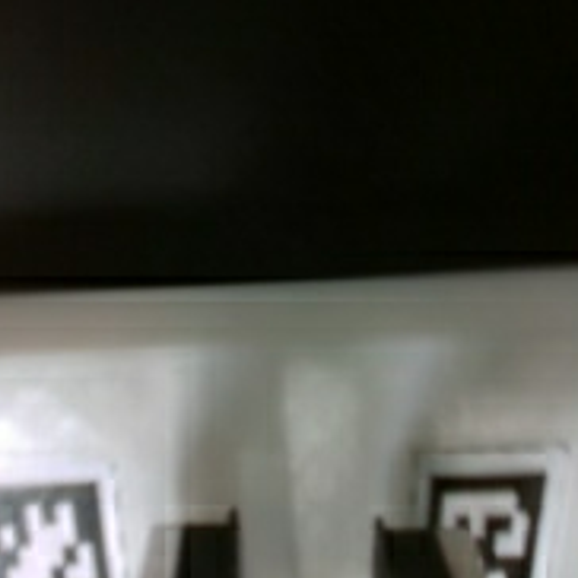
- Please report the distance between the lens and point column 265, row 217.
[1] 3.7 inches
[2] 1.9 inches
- 1
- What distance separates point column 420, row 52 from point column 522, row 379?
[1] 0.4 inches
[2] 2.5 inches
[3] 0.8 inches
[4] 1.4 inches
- 4
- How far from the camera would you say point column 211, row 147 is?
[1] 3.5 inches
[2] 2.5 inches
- 1
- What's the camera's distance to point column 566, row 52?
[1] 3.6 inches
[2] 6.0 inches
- 1
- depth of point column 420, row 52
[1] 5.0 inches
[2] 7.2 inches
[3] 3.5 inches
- 3
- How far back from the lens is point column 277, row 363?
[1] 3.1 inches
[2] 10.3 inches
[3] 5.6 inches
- 1
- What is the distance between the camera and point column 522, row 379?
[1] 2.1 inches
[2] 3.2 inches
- 2
